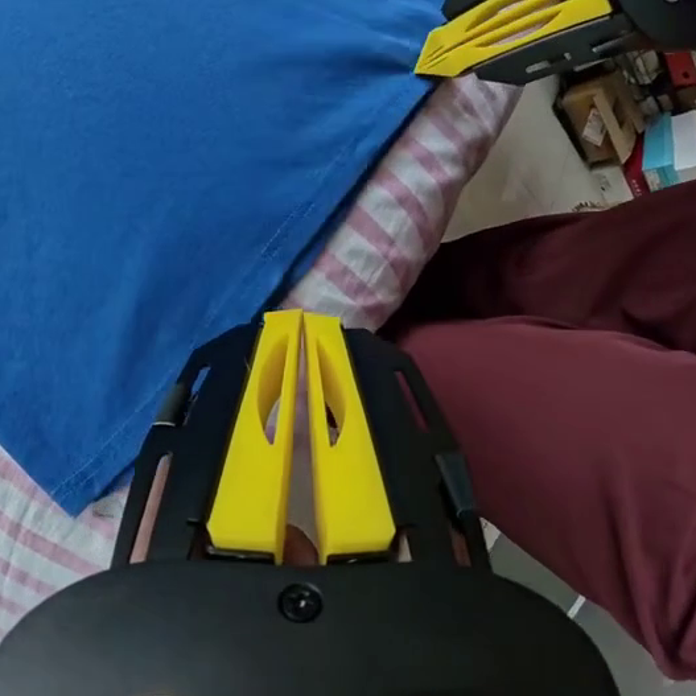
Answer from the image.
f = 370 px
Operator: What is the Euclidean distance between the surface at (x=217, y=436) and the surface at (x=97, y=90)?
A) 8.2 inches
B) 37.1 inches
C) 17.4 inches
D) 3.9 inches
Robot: A
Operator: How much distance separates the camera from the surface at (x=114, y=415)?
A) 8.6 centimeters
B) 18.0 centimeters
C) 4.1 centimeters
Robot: B
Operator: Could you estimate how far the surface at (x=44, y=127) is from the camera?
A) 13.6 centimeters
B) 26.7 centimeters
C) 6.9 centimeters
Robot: A
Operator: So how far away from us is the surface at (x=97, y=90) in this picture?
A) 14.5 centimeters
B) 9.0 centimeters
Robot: A
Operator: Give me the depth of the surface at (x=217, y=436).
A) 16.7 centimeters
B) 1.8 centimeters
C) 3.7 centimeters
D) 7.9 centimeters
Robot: D
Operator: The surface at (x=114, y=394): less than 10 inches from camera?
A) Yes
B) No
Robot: A
